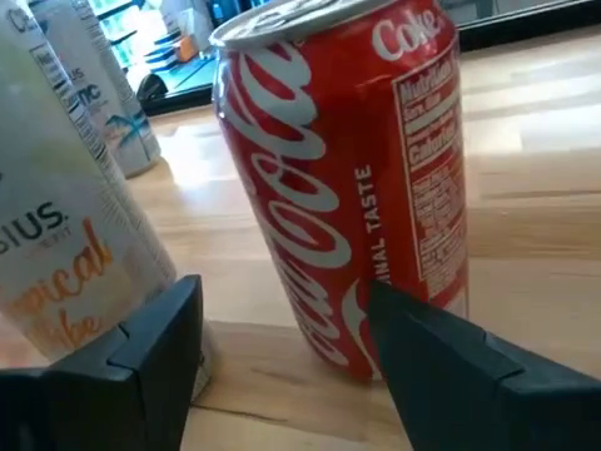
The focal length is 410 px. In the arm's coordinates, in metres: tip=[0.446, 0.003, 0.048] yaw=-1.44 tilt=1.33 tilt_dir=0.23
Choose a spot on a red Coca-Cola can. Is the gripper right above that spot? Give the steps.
Red Coca-Cola can: at (337, 93)
Spot straight below the gripper: (349, 412)
Offset right in the picture ~ 0.024 m (measured parallel to the ground, though from here the point appears left of the landing spot)
Offset up in the picture ~ 0.007 m
Picture right, in the arm's axes = (cos(yaw), sin(yaw)) = (cos(-1.44), sin(-1.44)) = (0.130, -0.991)
Picture up, in the arm's axes = (-sin(yaw), cos(yaw)) = (0.991, 0.130)
Move = offset right * picture right + offset up * picture up = 0.024 * (0.130, -0.991) + 0.007 * (0.991, 0.130) = (0.010, -0.023) m
Target = tip + move = (0.446, 0.003) + (0.010, -0.023) = (0.456, -0.020) m
Length of the move = sqrt(0.010**2 + (-0.023)**2) = 0.025 m
Lined up (within 0.02 m)? 0.025 >= 0.02, so no
